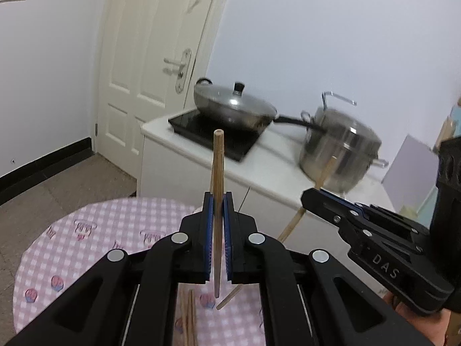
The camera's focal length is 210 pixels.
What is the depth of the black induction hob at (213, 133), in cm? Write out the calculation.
Physical size: about 27.9 cm
Edges: (170, 118), (250, 147)
Size in pixels = sqrt((250 - 170)^2 + (147 - 118)^2) = 85 px
Depth = focal length * physical size / size in pixels = 210 * 27.9 / 85 = 68.9 cm
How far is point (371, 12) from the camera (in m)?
0.593
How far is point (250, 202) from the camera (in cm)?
57.4
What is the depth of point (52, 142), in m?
1.235
